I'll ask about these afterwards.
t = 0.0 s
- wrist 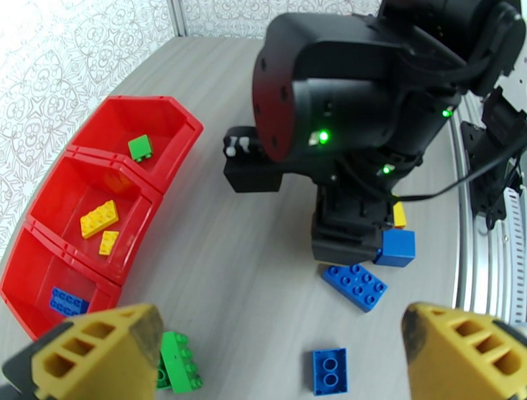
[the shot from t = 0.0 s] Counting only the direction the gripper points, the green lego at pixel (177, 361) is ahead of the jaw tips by 5.4 cm.
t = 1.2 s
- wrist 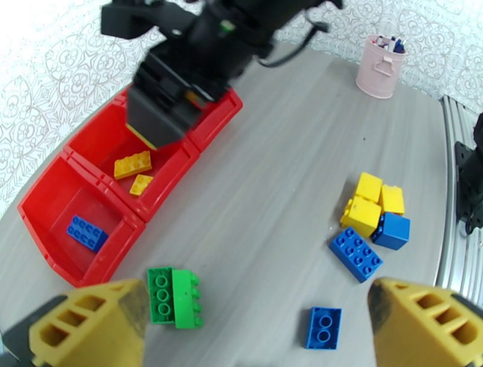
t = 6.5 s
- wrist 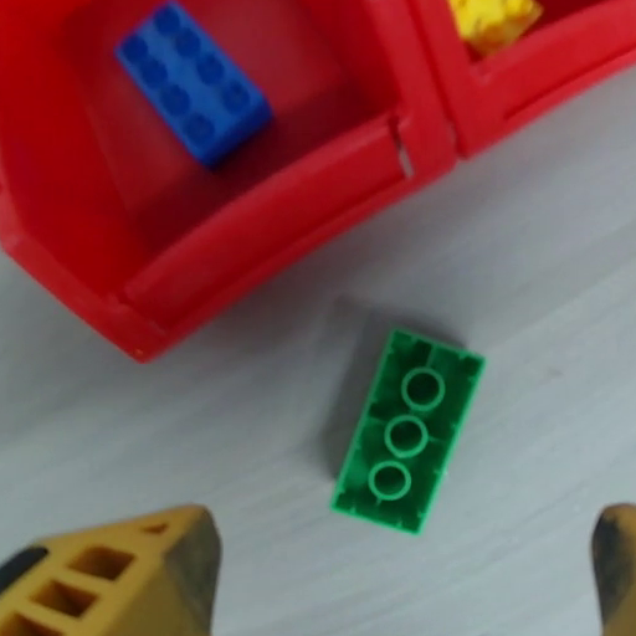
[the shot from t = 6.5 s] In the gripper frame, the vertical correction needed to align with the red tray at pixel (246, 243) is 3.0 cm up.
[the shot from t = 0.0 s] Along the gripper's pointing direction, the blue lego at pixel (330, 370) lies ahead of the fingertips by 5.3 cm.
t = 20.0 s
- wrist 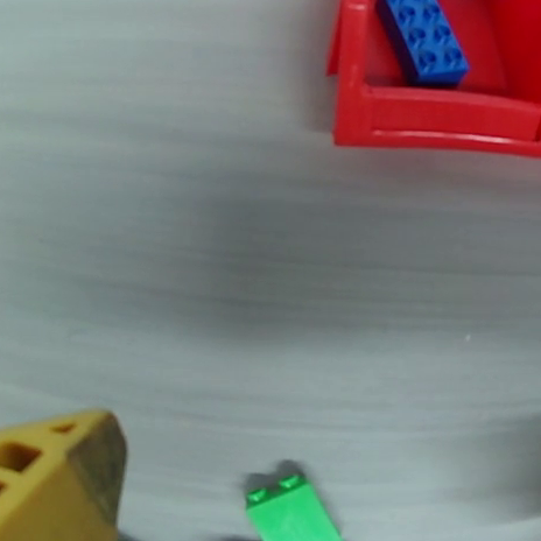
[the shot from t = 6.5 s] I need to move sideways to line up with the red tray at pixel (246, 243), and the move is 4.4 cm left.
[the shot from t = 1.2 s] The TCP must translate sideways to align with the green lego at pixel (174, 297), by 8.6 cm left.
